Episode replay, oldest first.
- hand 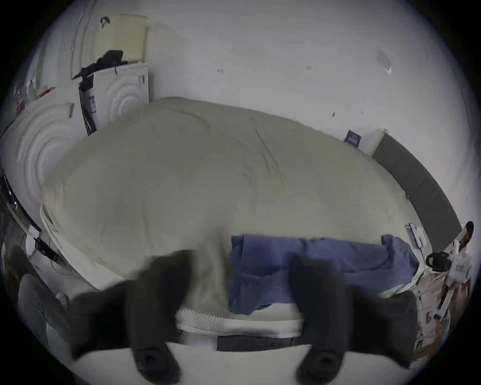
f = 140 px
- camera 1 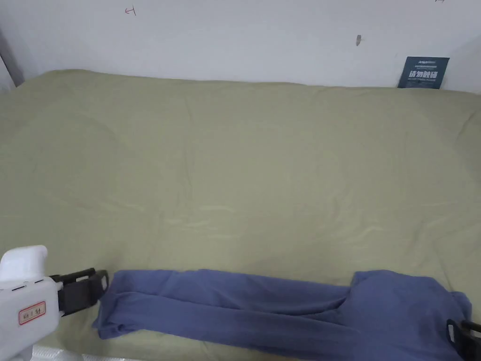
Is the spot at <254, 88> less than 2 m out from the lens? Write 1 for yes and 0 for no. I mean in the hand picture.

1

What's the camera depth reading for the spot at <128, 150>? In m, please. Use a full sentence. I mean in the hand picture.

The camera sees the spot at <128, 150> at a depth of 0.35 m.

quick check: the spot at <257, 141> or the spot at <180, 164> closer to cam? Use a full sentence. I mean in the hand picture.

For the spot at <257, 141> versus the spot at <180, 164>, closer to the camera is the spot at <180, 164>.

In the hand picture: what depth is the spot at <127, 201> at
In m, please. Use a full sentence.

In camera coordinates, the spot at <127, 201> has a depth of 0.24 m.

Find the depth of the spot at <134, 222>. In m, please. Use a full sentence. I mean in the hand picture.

The depth of the spot at <134, 222> is 0.21 m.

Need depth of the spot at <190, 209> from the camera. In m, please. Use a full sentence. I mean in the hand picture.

By my estimate, the spot at <190, 209> is 0.26 m from the camera.

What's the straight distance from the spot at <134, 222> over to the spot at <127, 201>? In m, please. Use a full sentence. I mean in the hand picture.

The Euclidean distance from the spot at <134, 222> to the spot at <127, 201> measures 0.06 m.

